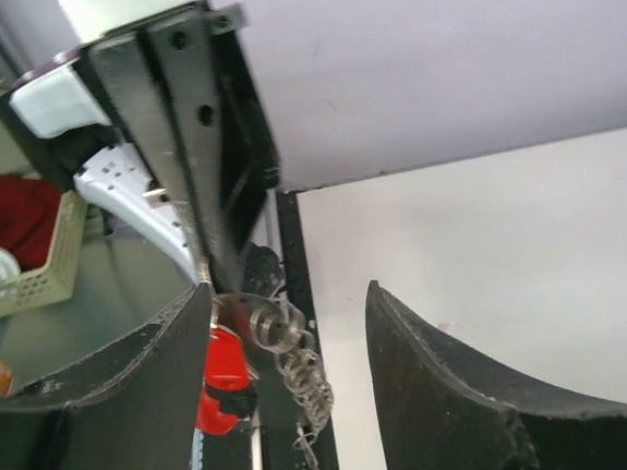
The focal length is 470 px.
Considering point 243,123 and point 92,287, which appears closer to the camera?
point 243,123

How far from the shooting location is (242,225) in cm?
22.6

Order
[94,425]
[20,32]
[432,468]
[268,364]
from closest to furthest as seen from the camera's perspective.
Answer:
[94,425] → [432,468] → [268,364] → [20,32]

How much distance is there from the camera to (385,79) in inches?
29.23

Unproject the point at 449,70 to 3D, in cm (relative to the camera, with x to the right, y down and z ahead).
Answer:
(21.2, -25.7, 74.5)

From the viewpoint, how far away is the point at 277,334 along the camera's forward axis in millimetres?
212

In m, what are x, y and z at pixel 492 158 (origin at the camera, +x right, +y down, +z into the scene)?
(0.296, -0.127, 0.795)

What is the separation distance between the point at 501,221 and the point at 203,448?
0.51 meters

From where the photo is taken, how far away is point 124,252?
0.77 metres

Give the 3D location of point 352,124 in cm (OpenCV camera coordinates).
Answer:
(6.5, -18.4, 79.5)

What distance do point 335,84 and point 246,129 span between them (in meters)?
0.53

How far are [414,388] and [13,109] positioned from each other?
518 millimetres

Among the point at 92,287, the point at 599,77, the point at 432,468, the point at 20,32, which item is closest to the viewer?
the point at 432,468

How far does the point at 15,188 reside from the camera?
0.80 meters

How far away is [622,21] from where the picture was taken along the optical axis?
2.374ft

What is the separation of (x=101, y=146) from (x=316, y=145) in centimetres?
38.0

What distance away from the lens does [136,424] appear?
7.5 centimetres

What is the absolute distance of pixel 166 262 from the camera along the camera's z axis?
737 mm

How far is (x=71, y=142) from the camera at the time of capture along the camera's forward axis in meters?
0.52

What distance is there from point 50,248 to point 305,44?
0.48 m

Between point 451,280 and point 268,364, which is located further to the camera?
point 451,280

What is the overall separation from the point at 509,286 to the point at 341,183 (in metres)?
0.36

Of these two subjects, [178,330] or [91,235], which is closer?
[178,330]
